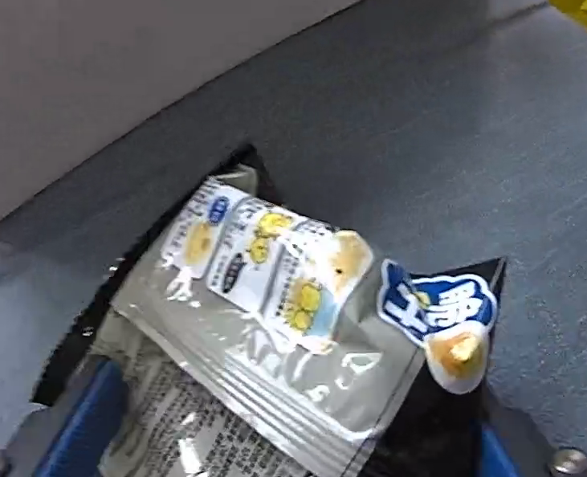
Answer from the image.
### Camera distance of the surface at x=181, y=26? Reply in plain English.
Looking through the camera, the surface at x=181, y=26 is about 0.167 m away.

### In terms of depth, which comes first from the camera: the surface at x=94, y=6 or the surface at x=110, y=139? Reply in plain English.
Of the surface at x=94, y=6 and the surface at x=110, y=139, the lower depth value goes to the surface at x=94, y=6.

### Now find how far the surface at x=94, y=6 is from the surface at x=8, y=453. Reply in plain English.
The straight-line distance between the surface at x=8, y=453 and the surface at x=94, y=6 is 0.136 m.

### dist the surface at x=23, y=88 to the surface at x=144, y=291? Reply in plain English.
The 3D distance between the surface at x=23, y=88 and the surface at x=144, y=291 comes to 0.091 m.

